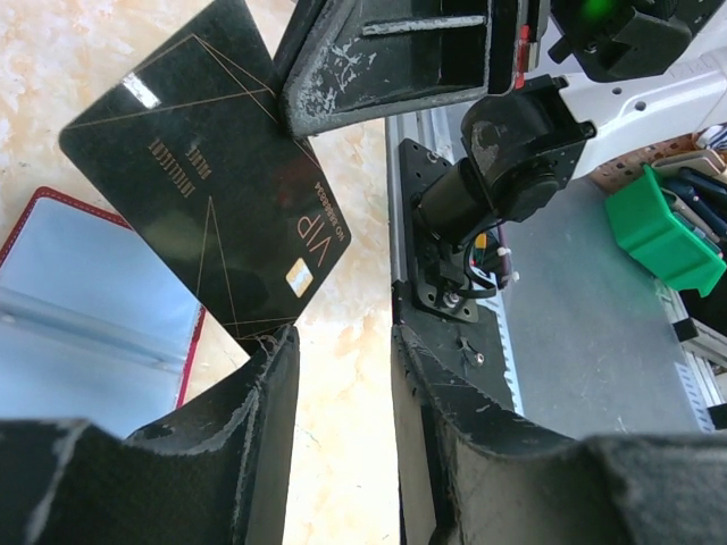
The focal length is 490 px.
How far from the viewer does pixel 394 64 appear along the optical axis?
149 mm

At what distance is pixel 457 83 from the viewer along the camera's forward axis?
0.17m

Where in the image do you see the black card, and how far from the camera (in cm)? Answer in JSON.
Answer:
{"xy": [206, 193], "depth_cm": 11.2}

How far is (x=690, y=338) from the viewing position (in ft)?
2.27

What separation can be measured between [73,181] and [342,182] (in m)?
0.21

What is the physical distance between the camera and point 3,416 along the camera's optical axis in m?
0.19

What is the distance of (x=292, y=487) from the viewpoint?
266mm

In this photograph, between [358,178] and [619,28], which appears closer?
[619,28]

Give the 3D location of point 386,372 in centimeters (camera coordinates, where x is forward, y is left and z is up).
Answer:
(34.9, -1.6, -7.1)

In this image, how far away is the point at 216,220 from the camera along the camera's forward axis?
11.6 centimetres

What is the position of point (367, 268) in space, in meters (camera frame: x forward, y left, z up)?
(0.389, -0.003, 0.003)

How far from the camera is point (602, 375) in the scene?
525 mm

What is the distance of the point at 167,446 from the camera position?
0.210ft

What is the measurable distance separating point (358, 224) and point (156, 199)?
311 mm

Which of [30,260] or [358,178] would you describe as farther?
[358,178]

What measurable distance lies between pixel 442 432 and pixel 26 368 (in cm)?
20.7

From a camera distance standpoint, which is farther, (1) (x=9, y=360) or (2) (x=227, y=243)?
(1) (x=9, y=360)

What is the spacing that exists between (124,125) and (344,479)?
0.25 metres
